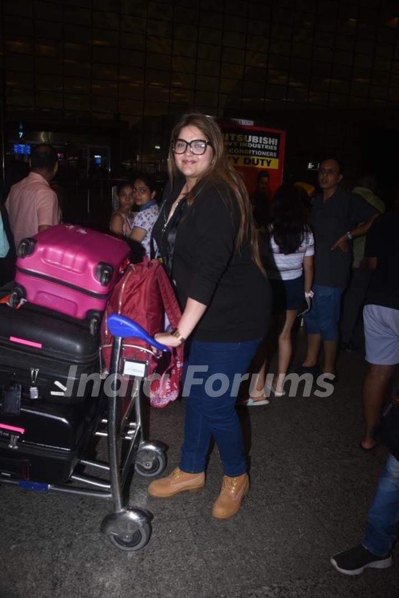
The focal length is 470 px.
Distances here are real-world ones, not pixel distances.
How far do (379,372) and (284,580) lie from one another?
5.01ft

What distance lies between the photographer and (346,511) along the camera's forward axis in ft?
9.30

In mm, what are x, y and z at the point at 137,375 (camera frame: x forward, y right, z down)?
(2064, -273, 335)

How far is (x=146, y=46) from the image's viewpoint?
1719cm

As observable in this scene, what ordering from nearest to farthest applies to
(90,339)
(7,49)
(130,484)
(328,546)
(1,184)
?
1. (90,339)
2. (328,546)
3. (130,484)
4. (1,184)
5. (7,49)

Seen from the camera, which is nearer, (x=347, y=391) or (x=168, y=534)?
(x=168, y=534)

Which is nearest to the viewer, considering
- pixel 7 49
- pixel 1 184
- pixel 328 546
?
pixel 328 546

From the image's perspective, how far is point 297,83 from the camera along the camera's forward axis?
19172 millimetres

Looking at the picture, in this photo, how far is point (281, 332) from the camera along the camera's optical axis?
4305 millimetres

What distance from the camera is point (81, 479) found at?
2.42 m

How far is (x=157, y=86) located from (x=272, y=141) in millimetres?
10948

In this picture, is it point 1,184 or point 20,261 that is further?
point 1,184

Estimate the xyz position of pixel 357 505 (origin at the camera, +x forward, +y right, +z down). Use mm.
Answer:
(2895, 968, 1265)

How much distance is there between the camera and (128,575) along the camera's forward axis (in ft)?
7.43

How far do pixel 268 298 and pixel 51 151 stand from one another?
102 inches

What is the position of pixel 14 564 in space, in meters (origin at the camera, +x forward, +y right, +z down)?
(2.28, -0.89, 1.28)

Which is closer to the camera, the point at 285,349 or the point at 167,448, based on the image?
the point at 167,448

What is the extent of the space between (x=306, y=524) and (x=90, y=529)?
3.99ft

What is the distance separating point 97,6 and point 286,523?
18.2 meters

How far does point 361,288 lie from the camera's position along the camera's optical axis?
19.3 ft

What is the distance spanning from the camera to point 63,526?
2574 millimetres

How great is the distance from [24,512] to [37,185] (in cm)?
254

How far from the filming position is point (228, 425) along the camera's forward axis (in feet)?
8.50
